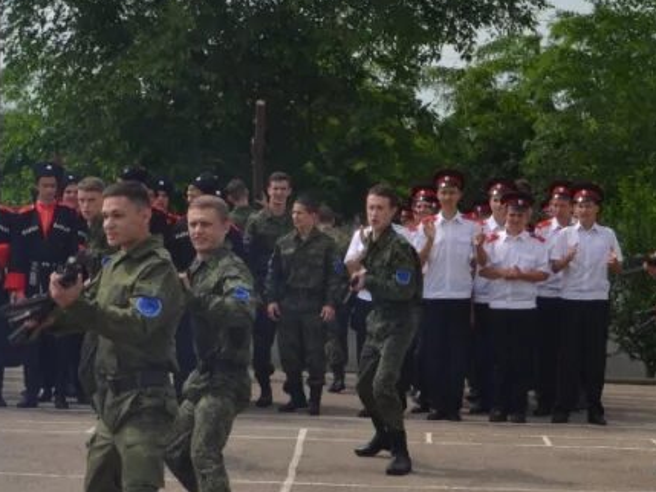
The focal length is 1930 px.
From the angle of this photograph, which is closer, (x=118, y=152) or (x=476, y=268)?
(x=476, y=268)

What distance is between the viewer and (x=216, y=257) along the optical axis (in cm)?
963

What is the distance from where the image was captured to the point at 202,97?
32800 millimetres

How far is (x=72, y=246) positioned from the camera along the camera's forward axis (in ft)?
55.5

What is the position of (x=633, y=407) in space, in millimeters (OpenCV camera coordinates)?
(3067, 1620, 19538)

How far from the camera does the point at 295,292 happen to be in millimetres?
17204

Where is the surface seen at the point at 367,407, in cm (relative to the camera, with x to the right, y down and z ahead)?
(27, 111, 1337)

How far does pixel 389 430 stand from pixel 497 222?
4885 mm

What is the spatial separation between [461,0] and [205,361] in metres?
26.7

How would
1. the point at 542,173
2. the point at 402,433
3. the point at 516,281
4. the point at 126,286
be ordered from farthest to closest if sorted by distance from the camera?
the point at 542,173 → the point at 516,281 → the point at 402,433 → the point at 126,286

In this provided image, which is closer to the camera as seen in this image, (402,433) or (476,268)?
(402,433)

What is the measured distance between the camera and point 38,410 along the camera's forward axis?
17.1m

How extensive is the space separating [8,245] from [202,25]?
15.6 metres

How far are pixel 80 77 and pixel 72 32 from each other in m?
0.92

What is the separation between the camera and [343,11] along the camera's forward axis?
109 ft

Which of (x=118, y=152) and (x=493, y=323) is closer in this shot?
(x=493, y=323)

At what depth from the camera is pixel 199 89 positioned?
107 feet

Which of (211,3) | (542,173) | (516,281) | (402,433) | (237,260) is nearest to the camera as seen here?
(237,260)

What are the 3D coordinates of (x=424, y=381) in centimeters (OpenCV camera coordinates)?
(87, 123, 1754)

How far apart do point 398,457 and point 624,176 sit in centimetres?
1903

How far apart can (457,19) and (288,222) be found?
59.0 feet

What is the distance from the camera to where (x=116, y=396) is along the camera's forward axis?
8.08 meters

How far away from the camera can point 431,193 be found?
17321 millimetres
